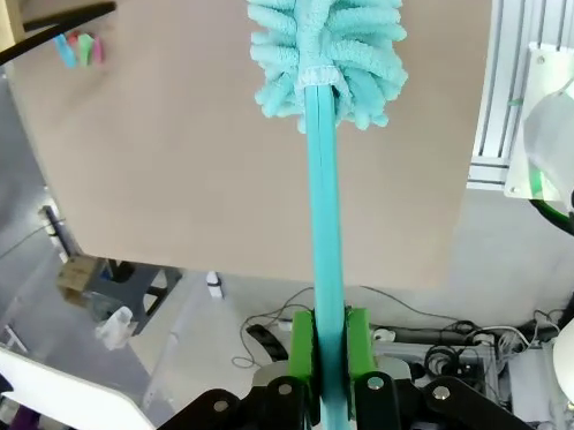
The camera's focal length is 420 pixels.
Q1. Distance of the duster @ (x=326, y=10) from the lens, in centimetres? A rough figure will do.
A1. Roughly 12cm from the viewpoint.

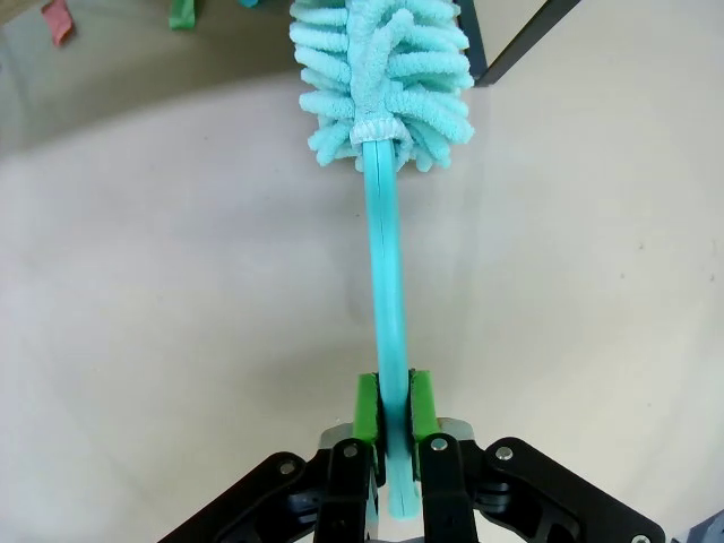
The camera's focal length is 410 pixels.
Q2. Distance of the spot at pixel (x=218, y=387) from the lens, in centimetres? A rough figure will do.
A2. Roughly 23cm from the viewpoint.

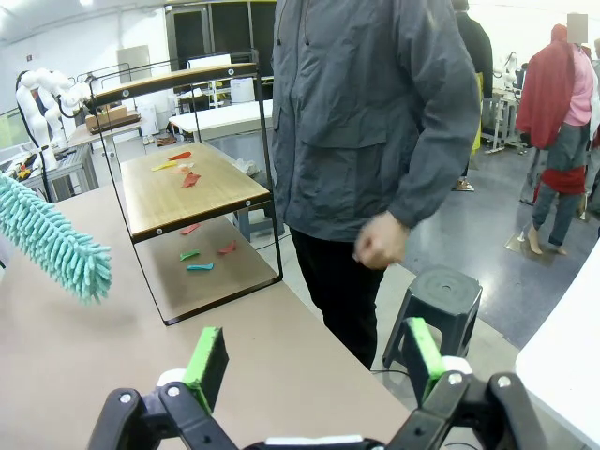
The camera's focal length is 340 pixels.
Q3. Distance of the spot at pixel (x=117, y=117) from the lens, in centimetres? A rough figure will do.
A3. Roughly 223cm from the viewpoint.

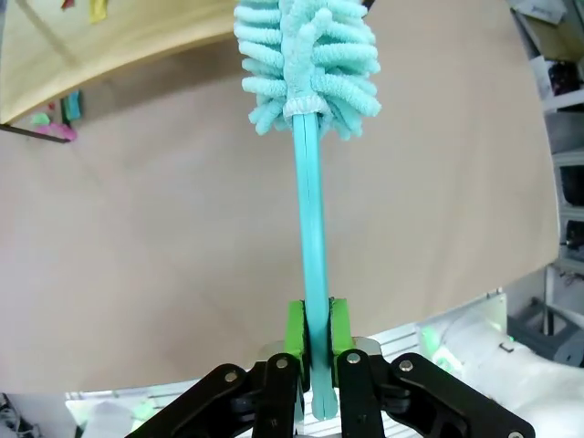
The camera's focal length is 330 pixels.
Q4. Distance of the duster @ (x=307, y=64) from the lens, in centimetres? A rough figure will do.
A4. Roughly 11cm from the viewpoint.

